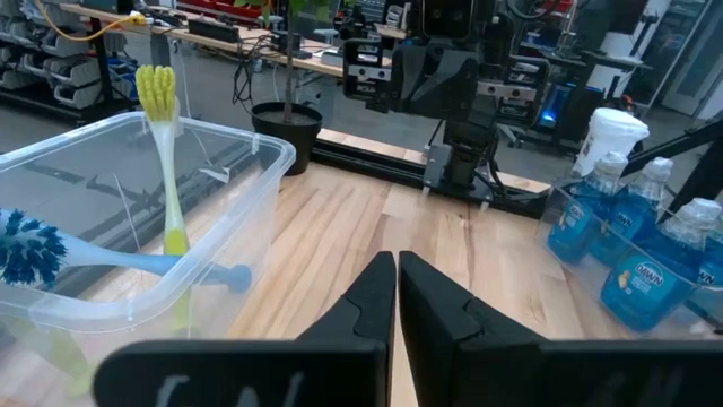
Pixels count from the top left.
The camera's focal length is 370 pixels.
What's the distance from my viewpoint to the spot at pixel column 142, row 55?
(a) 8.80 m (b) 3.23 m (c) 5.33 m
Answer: (b)
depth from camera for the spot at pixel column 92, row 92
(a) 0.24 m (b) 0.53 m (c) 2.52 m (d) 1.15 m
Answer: (c)
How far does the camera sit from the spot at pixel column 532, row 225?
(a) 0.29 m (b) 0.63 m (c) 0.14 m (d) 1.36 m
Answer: (b)
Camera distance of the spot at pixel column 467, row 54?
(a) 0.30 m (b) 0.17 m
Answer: (a)
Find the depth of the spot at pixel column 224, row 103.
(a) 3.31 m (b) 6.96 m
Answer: (a)
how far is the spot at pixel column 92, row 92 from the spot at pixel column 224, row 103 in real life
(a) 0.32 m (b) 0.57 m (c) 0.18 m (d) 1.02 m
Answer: (d)
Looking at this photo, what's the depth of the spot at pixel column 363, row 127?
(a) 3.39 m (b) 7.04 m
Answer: (a)
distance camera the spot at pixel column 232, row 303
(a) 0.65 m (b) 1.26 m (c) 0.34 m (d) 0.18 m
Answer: (c)
